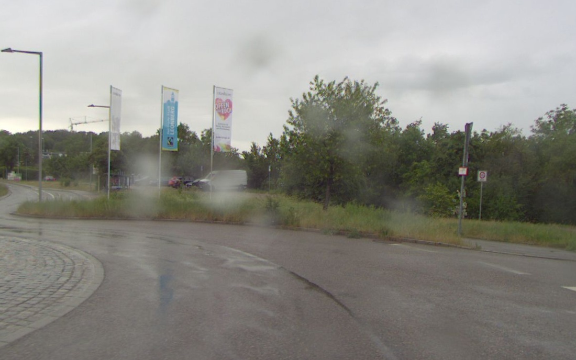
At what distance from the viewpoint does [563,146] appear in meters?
42.3

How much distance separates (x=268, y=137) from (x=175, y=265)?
55081mm

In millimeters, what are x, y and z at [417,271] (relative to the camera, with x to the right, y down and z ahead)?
(2124, 1464, 8872)

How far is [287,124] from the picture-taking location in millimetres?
27449

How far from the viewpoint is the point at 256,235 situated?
13238mm

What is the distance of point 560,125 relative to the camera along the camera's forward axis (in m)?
53.2

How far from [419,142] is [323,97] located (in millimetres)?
32007

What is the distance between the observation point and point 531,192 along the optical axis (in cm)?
4956

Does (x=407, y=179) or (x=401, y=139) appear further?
(x=401, y=139)

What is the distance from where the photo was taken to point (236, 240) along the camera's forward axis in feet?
40.4

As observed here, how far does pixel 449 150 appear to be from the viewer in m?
48.0

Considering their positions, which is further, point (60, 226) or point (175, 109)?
point (175, 109)

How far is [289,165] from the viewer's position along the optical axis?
46.5m

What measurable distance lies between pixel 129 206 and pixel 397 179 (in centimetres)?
3658

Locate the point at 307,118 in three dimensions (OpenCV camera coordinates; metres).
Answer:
(0.91, -3.05, 27.00)

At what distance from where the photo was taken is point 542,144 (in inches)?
1792

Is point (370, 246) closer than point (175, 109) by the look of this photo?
Yes

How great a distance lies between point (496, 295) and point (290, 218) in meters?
10.3

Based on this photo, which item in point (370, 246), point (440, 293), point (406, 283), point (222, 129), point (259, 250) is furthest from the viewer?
point (222, 129)

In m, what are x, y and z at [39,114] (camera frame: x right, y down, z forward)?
(-13.23, -3.35, 26.15)

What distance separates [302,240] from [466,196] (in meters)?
35.2

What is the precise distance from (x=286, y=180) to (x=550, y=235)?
1261 inches

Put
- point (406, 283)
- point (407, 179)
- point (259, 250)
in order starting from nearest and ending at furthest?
point (406, 283) → point (259, 250) → point (407, 179)
